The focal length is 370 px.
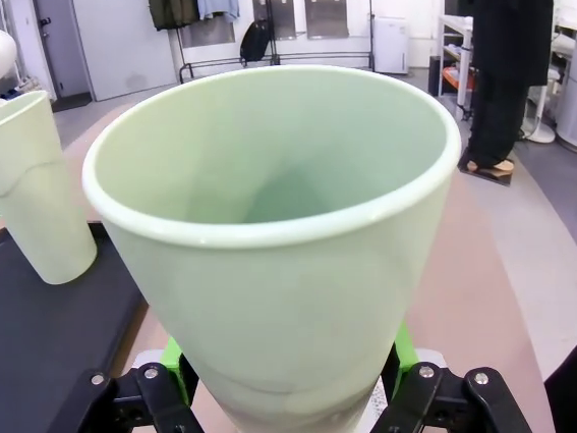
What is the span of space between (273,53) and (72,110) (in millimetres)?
2412

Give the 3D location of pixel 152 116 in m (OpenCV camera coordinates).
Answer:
(-0.037, -0.027, 0.094)

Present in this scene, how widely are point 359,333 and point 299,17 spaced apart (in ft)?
12.567

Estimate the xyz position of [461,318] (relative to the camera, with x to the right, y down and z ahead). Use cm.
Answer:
(12.1, 7.1, 23.3)

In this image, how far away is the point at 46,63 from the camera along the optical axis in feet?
12.210

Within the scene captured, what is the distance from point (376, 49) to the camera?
3.314m

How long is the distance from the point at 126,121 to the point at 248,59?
3.708m

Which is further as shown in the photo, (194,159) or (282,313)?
(194,159)

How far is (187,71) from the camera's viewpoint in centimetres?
369.6

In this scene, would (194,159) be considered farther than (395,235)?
Yes

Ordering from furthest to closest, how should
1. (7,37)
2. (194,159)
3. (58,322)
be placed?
(7,37), (58,322), (194,159)

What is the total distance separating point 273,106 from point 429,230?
2.52 inches

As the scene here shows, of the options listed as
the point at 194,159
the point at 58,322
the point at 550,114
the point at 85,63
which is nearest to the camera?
the point at 194,159

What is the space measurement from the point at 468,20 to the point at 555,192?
1503 mm

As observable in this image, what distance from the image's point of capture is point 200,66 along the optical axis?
3.691 m

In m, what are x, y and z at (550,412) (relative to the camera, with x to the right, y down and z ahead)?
(0.163, 0.121, 0.164)

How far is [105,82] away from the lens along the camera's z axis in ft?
12.089

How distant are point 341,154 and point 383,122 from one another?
19 millimetres

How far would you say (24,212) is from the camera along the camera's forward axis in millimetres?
234

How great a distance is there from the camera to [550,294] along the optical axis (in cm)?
120.1

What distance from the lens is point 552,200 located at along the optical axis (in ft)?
5.419

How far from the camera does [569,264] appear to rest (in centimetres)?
129.9

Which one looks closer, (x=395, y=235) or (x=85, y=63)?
(x=395, y=235)
